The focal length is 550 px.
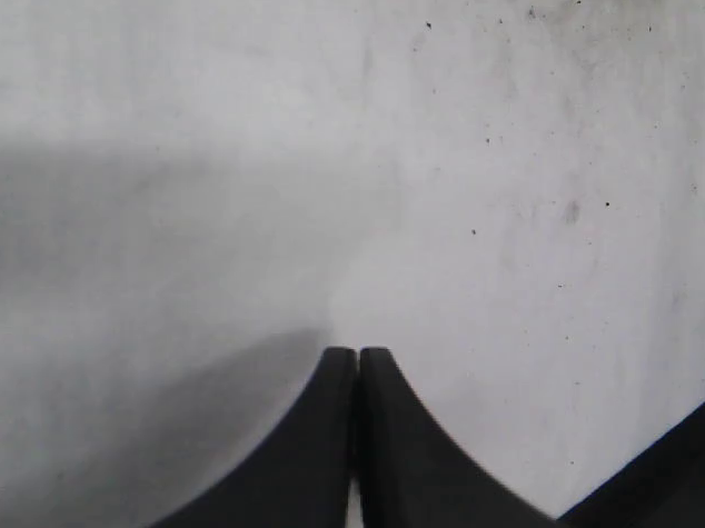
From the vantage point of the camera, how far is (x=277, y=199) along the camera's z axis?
0.443 ft

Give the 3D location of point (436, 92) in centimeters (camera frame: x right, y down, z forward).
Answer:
(2.7, -5.5, 17.5)

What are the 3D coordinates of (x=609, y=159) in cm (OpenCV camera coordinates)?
(12.0, -4.9, 25.6)

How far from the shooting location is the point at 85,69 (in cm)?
10.6

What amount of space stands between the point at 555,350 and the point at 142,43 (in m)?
0.184

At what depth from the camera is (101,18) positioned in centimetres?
10.8

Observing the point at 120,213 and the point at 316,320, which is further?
the point at 316,320

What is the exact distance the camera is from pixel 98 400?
108 millimetres

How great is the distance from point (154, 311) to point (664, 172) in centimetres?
28.6

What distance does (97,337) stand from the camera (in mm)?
108

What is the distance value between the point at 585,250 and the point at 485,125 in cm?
8.4

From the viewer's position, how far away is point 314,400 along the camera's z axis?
92 millimetres

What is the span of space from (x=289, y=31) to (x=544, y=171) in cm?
12.4

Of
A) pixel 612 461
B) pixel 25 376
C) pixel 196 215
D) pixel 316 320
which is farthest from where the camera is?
pixel 612 461

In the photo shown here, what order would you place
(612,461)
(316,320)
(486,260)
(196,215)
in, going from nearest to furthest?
1. (196,215)
2. (316,320)
3. (486,260)
4. (612,461)

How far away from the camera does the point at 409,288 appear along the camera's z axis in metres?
0.167

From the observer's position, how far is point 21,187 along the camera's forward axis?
3.91 inches

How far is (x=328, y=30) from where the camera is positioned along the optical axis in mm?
146

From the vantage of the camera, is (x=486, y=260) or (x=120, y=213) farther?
(x=486, y=260)

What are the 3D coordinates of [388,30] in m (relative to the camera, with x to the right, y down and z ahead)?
(0.011, -0.069, 0.161)

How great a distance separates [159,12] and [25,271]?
0.196ft
